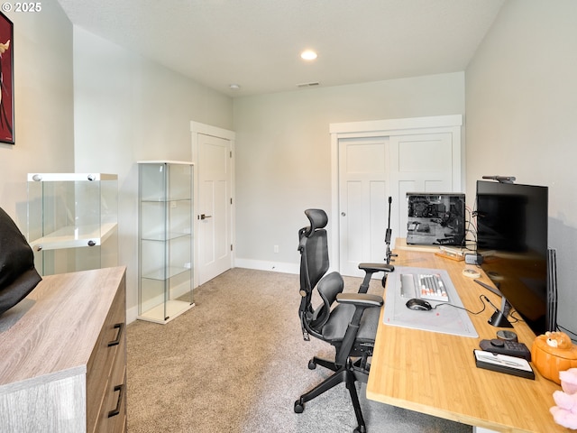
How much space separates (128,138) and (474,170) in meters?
3.52

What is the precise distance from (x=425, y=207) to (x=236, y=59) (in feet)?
8.01

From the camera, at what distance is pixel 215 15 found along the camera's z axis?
2369 millimetres

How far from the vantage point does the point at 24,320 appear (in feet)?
2.86

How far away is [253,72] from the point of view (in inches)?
143

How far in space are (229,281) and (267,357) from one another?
1939mm

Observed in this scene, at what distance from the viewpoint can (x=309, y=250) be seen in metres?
1.87

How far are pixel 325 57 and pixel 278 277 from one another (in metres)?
2.85

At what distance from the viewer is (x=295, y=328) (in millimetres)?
2834

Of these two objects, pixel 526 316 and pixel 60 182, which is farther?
pixel 60 182

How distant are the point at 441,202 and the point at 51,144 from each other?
3191mm

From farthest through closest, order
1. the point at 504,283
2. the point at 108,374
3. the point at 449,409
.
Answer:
the point at 504,283, the point at 108,374, the point at 449,409

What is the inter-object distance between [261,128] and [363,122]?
4.98 feet

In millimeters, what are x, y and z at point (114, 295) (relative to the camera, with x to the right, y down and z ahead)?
(-642, 292, 1125)

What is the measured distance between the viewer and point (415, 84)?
3768 millimetres

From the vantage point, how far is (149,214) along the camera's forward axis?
10.4 feet

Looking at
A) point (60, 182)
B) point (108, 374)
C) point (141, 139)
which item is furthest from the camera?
point (141, 139)

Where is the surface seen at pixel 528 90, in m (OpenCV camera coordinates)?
(1.43, -0.75, 1.82)

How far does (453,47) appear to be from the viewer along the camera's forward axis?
9.66 feet

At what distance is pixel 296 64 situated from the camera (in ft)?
11.0

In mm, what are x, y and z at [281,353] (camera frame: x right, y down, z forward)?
(-54, 1093, 2436)

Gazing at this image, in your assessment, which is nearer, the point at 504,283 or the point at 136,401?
the point at 504,283

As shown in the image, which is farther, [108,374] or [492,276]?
[492,276]
